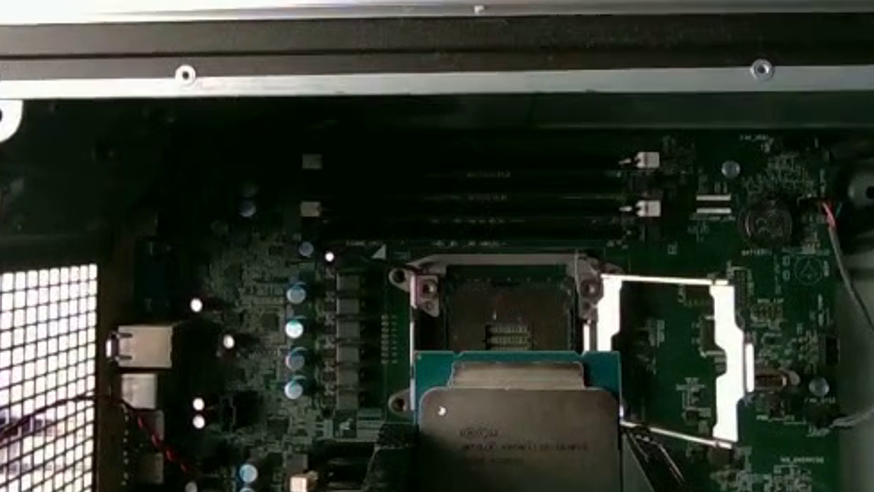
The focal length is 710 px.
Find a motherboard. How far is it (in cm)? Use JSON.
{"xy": [317, 262], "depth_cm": 31.5}
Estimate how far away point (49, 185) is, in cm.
21.5
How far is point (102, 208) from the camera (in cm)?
25.2
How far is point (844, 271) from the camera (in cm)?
28.6
